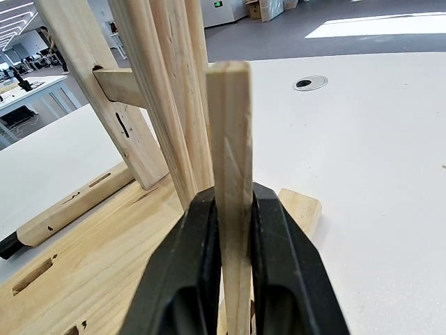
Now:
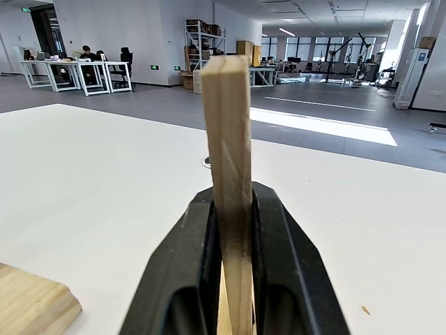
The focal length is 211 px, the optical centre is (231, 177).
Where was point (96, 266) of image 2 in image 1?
hidden
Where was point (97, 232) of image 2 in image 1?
hidden
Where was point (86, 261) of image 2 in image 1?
hidden
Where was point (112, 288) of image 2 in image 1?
hidden
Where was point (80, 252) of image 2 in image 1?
hidden
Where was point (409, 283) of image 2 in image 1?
out of view
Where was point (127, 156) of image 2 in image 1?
hidden
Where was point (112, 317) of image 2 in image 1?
hidden
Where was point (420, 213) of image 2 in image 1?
out of view
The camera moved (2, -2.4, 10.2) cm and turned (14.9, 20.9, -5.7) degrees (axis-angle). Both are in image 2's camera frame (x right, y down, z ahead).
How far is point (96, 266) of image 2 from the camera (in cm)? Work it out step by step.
In image 1: hidden, so can't triangulate
Depth ≈ 21.1 cm
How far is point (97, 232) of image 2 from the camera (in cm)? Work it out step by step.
In image 1: hidden, so can't triangulate
Depth ≈ 25.1 cm
